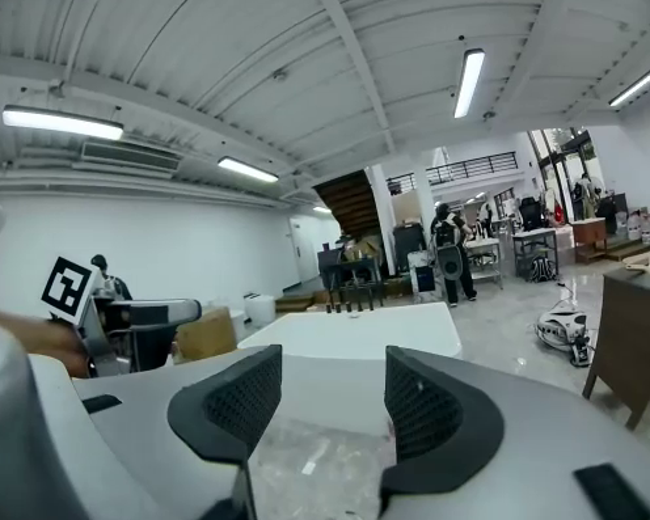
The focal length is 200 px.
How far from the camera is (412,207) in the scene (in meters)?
4.627

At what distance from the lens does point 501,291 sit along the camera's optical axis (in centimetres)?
242.1

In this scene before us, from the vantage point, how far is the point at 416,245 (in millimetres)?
3620

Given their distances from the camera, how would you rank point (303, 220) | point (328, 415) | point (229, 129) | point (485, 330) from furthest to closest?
point (303, 220) → point (229, 129) → point (485, 330) → point (328, 415)

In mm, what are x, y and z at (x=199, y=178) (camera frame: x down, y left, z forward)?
(-1487, 2317, 3166)

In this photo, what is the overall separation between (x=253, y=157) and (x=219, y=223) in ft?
4.830

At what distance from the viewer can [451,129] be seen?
2.810 m

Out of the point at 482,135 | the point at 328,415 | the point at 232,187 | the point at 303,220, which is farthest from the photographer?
the point at 303,220

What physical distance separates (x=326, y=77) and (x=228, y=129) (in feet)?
4.213

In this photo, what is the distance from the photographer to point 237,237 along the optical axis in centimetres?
398.7

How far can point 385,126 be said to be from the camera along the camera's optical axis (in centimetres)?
240.7

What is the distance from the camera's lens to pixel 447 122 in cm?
260.9

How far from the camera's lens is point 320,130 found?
8.476ft

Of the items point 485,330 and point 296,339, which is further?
point 485,330

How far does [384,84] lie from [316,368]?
2825 mm

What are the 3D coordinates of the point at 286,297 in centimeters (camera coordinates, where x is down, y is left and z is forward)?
(91.8, 93.0, 469.6)

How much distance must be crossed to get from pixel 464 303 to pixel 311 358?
254.3 centimetres

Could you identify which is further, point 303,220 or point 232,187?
point 303,220

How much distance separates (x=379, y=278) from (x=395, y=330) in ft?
8.399

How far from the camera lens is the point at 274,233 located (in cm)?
506.1

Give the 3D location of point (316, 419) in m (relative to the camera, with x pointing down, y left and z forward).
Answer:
(1.061, 0.062, 1.115)

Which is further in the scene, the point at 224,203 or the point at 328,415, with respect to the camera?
the point at 224,203

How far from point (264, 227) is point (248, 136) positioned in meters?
2.638
